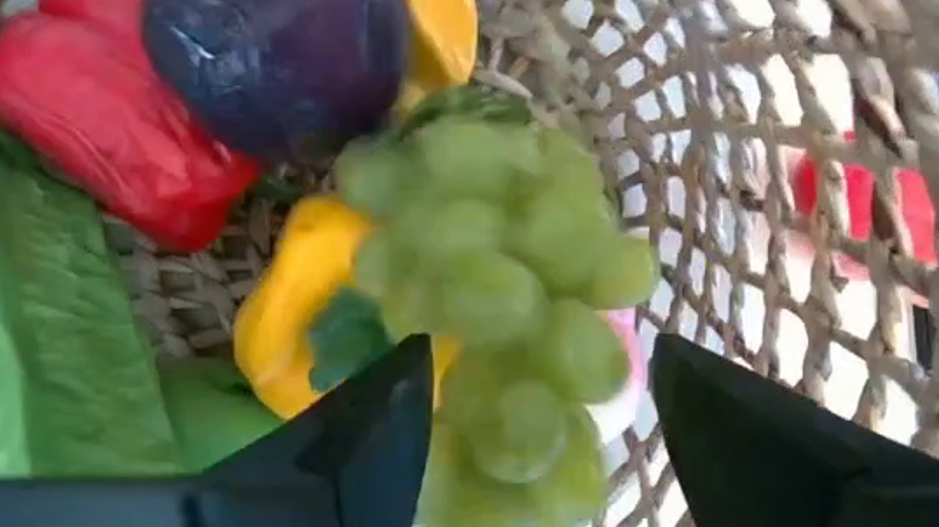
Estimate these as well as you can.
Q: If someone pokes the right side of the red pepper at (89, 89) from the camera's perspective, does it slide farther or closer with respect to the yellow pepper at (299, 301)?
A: Farther.
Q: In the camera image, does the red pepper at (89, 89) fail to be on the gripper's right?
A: Yes.
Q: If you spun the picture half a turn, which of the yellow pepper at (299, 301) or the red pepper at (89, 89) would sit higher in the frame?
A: The yellow pepper.
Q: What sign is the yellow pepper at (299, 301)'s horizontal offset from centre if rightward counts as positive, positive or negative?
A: Negative.
